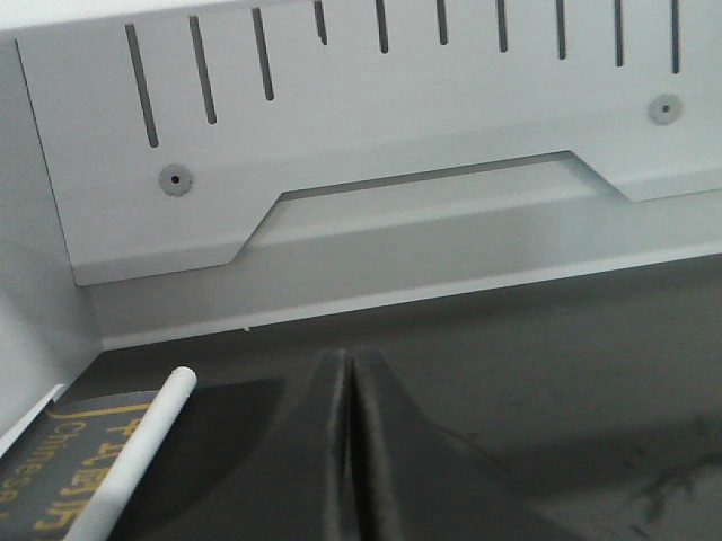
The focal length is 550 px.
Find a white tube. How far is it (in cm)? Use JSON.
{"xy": [130, 455], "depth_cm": 56.9}
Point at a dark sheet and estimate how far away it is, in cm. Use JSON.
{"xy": [58, 478], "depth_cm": 60.6}
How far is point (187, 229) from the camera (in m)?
0.946
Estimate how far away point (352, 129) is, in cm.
93.3
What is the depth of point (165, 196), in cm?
93.1
